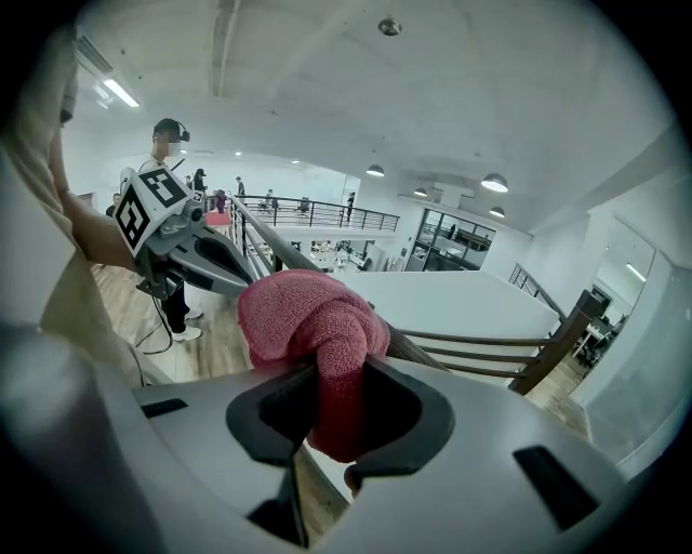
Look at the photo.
The estimated distance from the surface at <373, 129> to the surface at <407, 221> is 5.27 meters.
From the look of it, the surface at <407, 221> is 8.12 meters from the camera.
Taking depth into account, the surface at <375, 280> and the surface at <237, 328> are 1.85 meters apart.
Seen from the camera, the surface at <375, 280> lies at a depth of 2.37 meters.
In this photo, of the surface at <475, 159> and the surface at <402, 172>, the one closer to the camera is the surface at <475, 159>.
The distance between the lens and the surface at <337, 122> is 3.48 meters.
The image puts the surface at <373, 129> at a depth of 3.65 meters.
